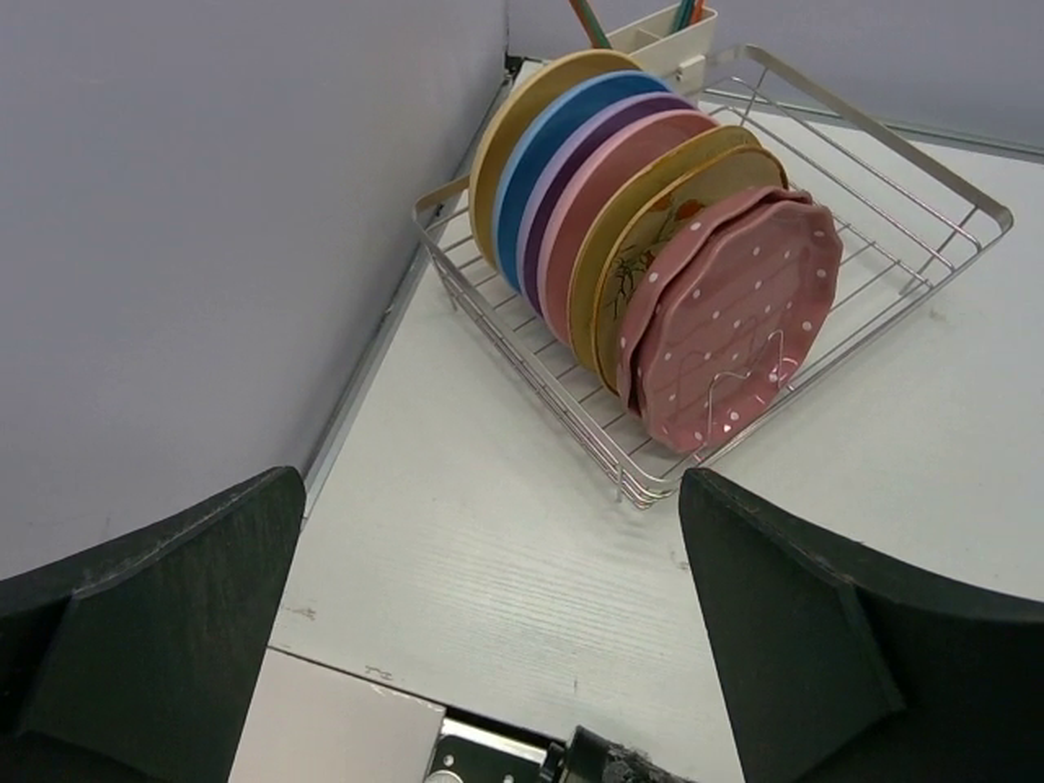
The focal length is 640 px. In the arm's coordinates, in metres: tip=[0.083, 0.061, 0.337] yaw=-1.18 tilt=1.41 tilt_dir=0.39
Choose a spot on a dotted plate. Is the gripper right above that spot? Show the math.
Dotted plate: pixel (743, 312)
Going straight down, the gripper lands at: (510, 671)
Offset right in the image ≈ 0.159 m
Offset up in the image ≈ 0.213 m
Image right, in the arm's axes = (cos(yaw), sin(yaw)) = (cos(-1.18), sin(-1.18)) = (0.381, -0.925)
Image up, in the arm's axes = (-sin(yaw), cos(yaw)) = (0.925, 0.381)
Move = offset right · image right + offset up · image up = 0.159 · (0.381, -0.925) + 0.213 · (0.925, 0.381) = (0.258, -0.066) m
New position = tip + move = (0.083, 0.061) + (0.258, -0.066) = (0.341, -0.005) m
Length of the move = √(0.258² + (-0.066)²) = 0.266 m
Lined up (within 0.02 m)? 0.266 ≥ 0.02, so no
